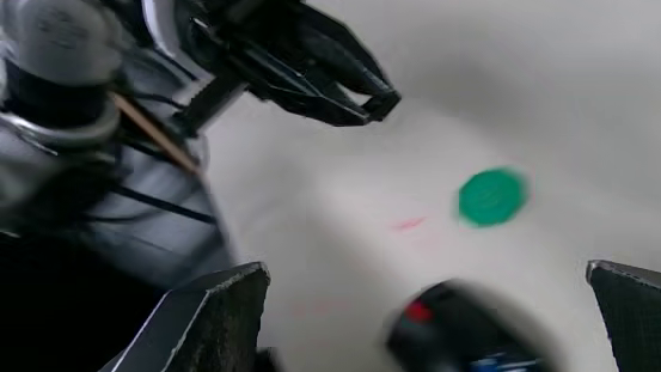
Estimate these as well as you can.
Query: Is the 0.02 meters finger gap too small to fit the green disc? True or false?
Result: true
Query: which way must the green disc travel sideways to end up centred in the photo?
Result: left
